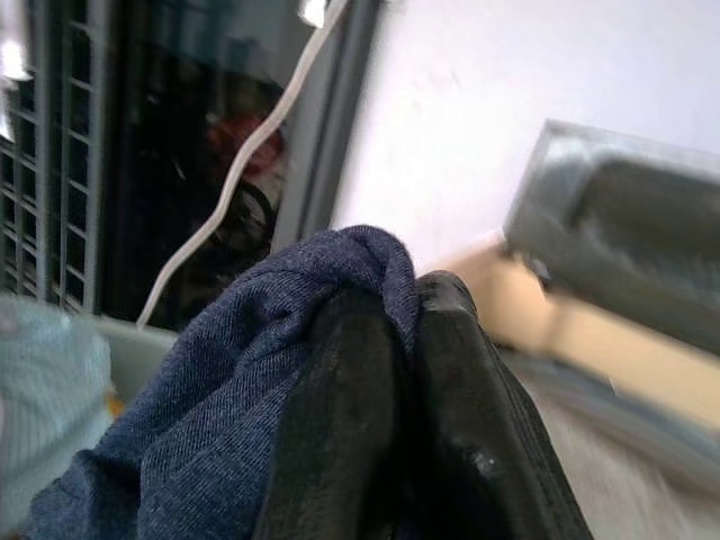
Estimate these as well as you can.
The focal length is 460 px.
The spot at pixel <404, 138> sits 0.699 m from the camera.
The estimated distance from the spot at pixel <334, 295> to the spot at pixel <482, 116> is 0.600 m.
The estimated depth of the spot at pixel <611, 68> from the camera is 0.521 m.
From the viewpoint of this photo, the spot at pixel <334, 295> is 0.083 m away.
